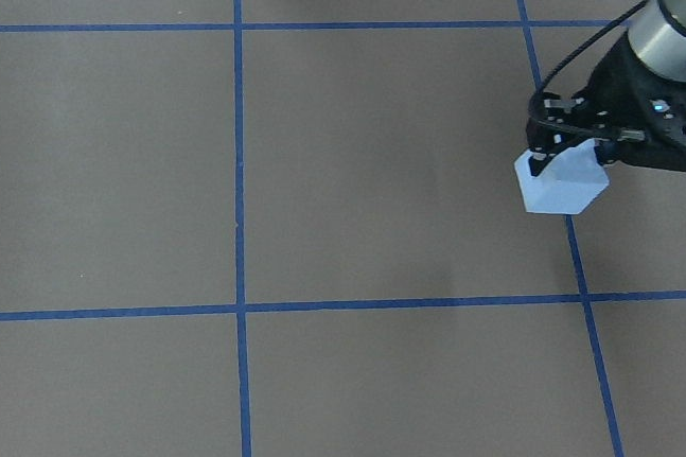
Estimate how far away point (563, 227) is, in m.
0.895
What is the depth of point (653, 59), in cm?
58.4
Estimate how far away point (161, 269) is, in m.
0.847
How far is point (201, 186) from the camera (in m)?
0.892
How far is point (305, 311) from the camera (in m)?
0.837
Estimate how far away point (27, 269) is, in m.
0.843
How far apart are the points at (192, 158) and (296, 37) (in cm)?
23.0
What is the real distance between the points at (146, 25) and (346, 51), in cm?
27.1
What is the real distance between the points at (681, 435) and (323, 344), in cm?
39.9
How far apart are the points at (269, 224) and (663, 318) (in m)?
0.469
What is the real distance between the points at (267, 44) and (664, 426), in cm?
66.1
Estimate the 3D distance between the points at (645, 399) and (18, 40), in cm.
88.0
